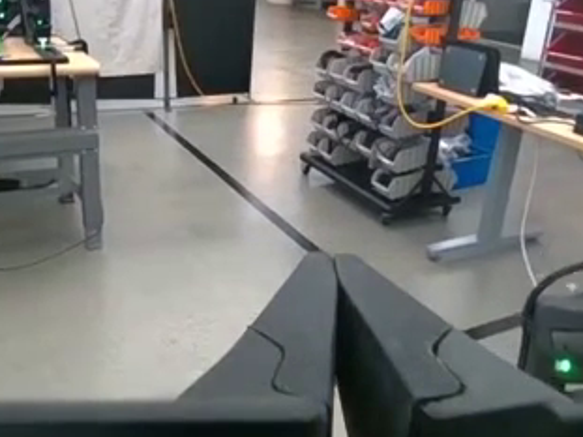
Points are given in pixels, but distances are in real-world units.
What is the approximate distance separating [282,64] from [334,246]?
3.08m

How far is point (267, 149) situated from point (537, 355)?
391.3 centimetres

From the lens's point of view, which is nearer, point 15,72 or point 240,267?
point 15,72

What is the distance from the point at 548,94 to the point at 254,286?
1.50m

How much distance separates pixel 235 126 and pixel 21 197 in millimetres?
2113

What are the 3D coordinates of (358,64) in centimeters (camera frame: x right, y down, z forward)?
(37.4, -86.1, 335.4)

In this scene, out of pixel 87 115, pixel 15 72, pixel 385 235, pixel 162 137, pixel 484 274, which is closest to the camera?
pixel 15 72

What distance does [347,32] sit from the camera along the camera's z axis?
348.0cm

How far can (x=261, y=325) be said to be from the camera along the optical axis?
0.08 metres

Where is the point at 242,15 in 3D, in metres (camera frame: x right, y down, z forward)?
(-0.429, -1.766, 5.177)

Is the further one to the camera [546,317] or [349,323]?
[546,317]

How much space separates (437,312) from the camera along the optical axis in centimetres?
254.1

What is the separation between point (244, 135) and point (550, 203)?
217.6 centimetres

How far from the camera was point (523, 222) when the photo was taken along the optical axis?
316.6 cm

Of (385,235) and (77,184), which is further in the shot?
(385,235)

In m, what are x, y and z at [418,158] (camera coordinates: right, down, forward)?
(0.679, -0.325, 3.253)

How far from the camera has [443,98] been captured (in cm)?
272.7

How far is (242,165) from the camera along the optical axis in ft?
12.99

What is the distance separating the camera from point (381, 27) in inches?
117.49

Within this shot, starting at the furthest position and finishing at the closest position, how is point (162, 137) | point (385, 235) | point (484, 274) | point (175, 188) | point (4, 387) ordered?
point (162, 137) > point (175, 188) > point (385, 235) > point (484, 274) > point (4, 387)

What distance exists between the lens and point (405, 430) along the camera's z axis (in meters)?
0.07

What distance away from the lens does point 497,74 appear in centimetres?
264.5

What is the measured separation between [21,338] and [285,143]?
8.751 ft
